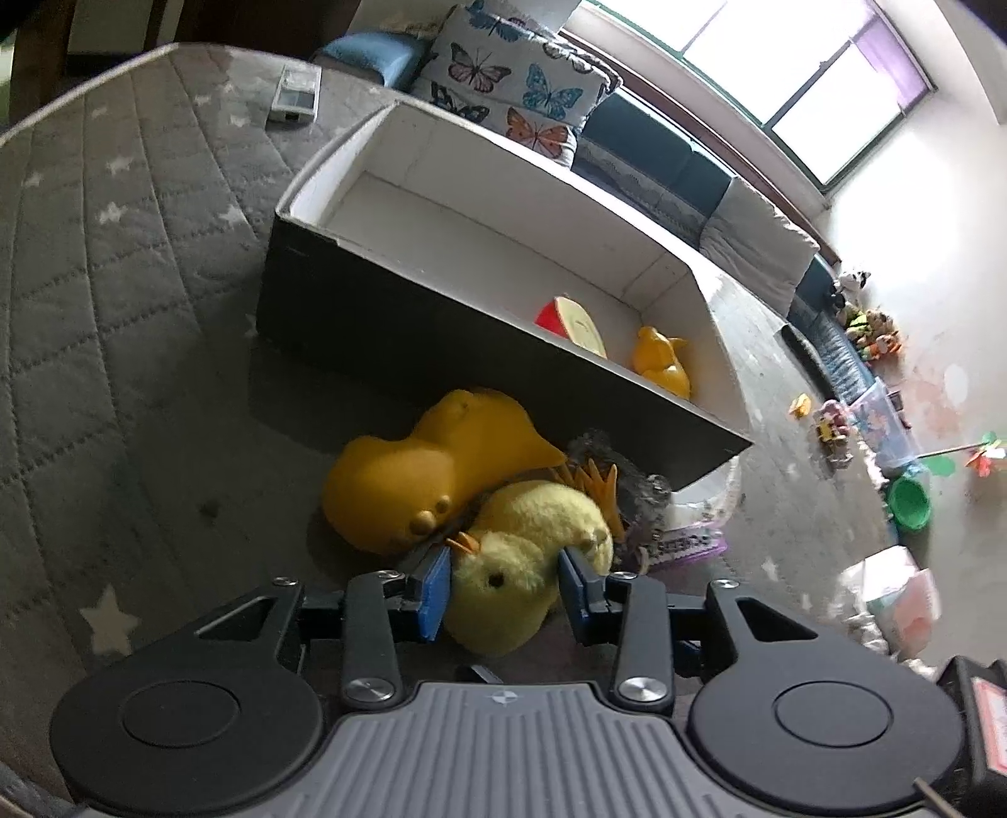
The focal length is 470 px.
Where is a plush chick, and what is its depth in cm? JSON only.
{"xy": [505, 589], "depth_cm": 13.9}
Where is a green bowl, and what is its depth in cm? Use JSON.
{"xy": [907, 495], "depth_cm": 147.3}
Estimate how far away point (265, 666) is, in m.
0.062
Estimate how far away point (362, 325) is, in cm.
19.1
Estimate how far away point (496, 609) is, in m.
0.140
